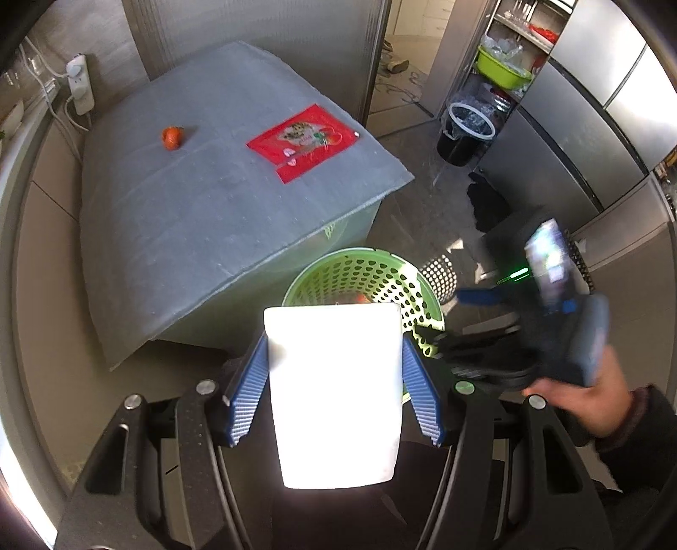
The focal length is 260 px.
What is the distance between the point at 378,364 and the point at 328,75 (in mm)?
952

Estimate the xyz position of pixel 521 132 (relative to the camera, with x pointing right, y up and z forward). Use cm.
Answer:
(88.4, 67.7, 84.2)

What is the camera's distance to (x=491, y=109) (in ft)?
3.672

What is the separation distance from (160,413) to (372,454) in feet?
0.289

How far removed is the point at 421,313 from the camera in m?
0.452

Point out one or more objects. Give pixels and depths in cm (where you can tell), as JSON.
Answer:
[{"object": "white paper cup", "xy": [334, 393], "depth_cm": 9.8}, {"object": "grey table", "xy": [203, 203], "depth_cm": 25.7}, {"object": "clear liner", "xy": [458, 132]}, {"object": "red wrapper", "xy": [303, 141], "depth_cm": 27.8}, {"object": "power strip", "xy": [78, 83]}, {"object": "green perforated trash basket", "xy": [405, 291], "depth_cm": 47.4}]

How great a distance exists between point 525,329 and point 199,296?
26.6 cm

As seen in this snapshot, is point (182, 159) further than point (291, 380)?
Yes

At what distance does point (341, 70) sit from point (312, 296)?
79.3cm

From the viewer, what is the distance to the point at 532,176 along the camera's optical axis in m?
0.929

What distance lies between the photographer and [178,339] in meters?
0.329

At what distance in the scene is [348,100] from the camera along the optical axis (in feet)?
2.840

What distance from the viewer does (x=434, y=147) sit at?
1272 millimetres

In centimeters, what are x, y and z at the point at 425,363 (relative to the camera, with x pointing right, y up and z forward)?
(3.4, -3.2, 8.8)

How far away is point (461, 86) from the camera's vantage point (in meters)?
1.088

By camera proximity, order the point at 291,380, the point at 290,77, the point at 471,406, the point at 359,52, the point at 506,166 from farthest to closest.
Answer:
the point at 506,166
the point at 359,52
the point at 290,77
the point at 291,380
the point at 471,406

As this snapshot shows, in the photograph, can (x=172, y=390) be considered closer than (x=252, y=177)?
No

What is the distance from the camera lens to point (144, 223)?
0.807 ft
